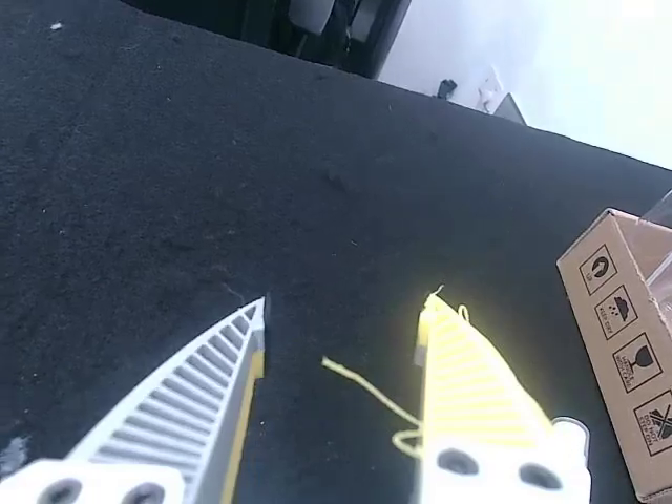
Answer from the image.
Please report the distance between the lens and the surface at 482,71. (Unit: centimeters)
150.7 cm from the camera.

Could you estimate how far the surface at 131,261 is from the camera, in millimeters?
Roughly 226 mm.

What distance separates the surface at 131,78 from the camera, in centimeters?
About 31.6 cm.

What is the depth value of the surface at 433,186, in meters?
It's about 0.344 m away.

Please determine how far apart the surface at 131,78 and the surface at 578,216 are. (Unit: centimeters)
roughly 34.2 cm

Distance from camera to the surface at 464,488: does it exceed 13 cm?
No.

